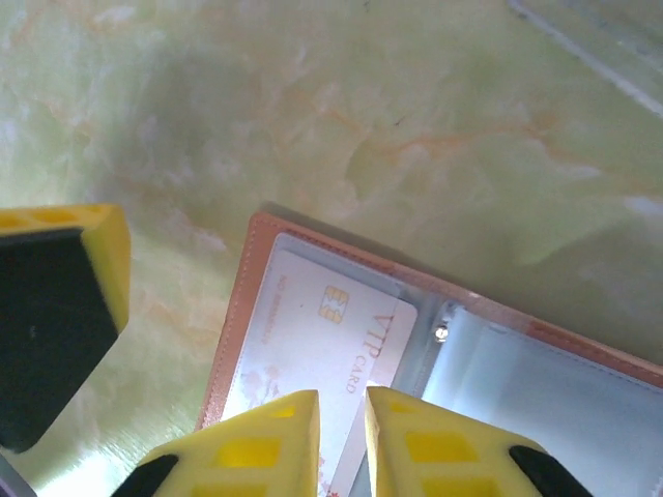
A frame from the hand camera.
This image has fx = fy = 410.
Would the open pinkish-brown leather card holder near column 240, row 311 need to be moved right to sit directly in line with the unmoving gripper? Answer yes or no. -> Yes
If the gripper moves 29 mm forward, will its fingertips undershoot the open pinkish-brown leather card holder near column 240, row 311? Answer yes or no. -> Yes
Looking at this image, would you say the silver-white rectangular credit card near column 321, row 321 sits more than 30 mm from the gripper's fingertips in a direct line? Answer yes or no. -> Yes
